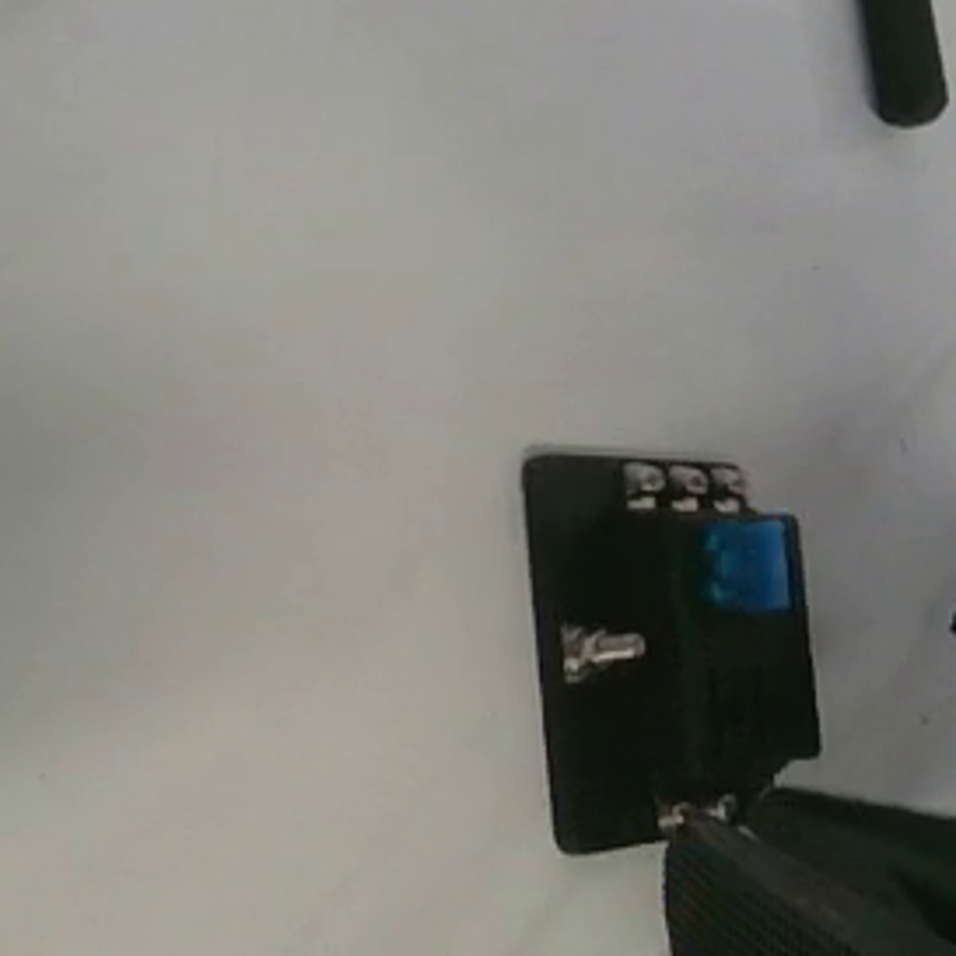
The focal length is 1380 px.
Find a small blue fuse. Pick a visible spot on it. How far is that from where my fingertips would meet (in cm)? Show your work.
Where the fingertips would meet: at (218, 832), depth ≈ 15.0 cm
Small blue fuse: at (747, 548), depth ≈ 29.2 cm
Ahead = object depth - fingertip depth = 29.2 - 15.0 = 14.2 cm
Right of the fingertips ≈ 10.7 cm
Down from the fingertips ≈ -4.4 cm
Distance = √(ahead² + right² + down²) = √(14.2² + 10.7² + (-4.4)²) = 18.3 cm
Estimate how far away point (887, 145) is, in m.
0.386
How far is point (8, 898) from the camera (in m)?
0.220
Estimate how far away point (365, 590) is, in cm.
26.6
